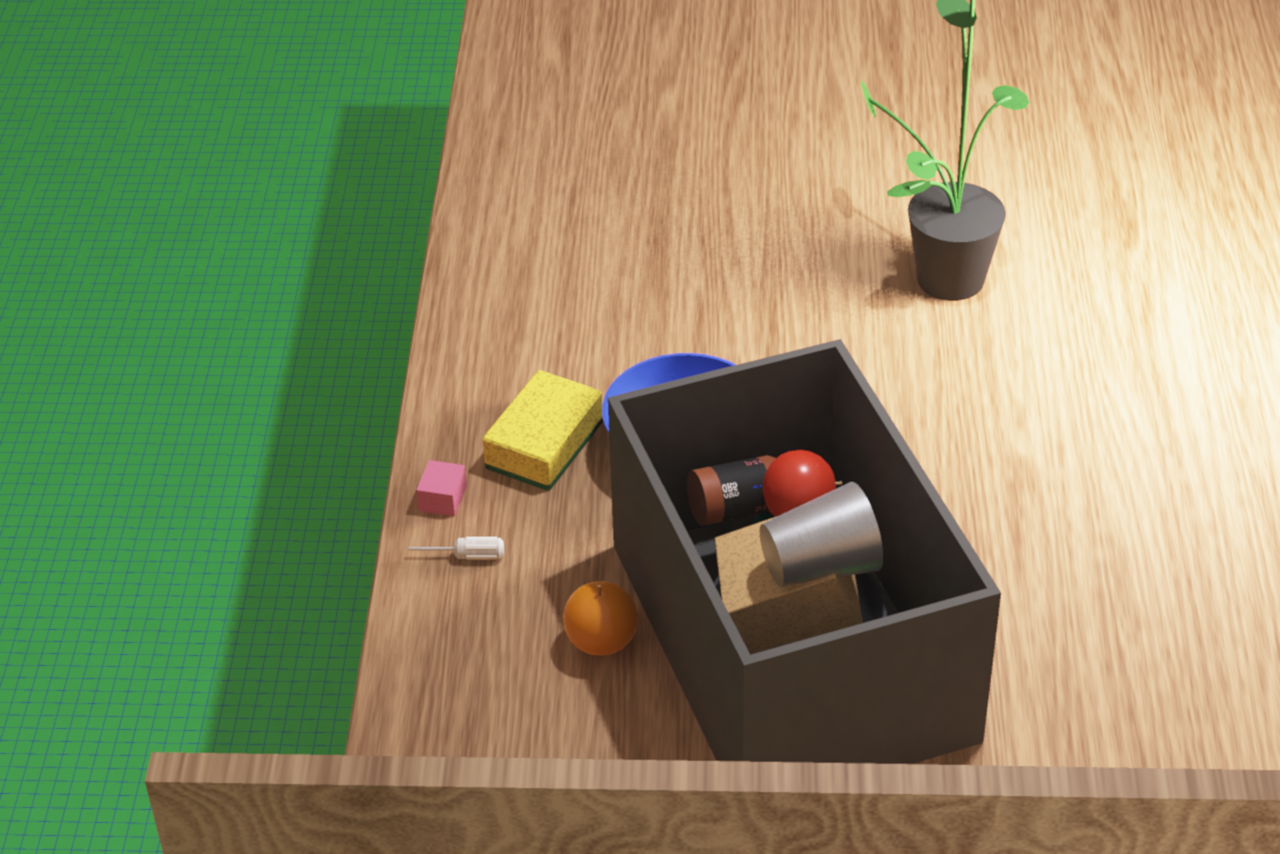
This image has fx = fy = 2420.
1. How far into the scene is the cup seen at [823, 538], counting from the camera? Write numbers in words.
one hundred eighty centimetres
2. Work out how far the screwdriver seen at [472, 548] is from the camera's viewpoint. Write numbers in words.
two hundred one centimetres
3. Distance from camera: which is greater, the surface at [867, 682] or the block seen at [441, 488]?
the block seen at [441, 488]
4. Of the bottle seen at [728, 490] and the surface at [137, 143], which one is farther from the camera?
the surface at [137, 143]
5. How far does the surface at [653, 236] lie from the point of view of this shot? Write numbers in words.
two hundred thirty-four centimetres
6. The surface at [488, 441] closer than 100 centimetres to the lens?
nope
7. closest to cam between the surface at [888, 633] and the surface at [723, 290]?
the surface at [888, 633]
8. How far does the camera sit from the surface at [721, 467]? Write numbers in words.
one hundred ninety-five centimetres
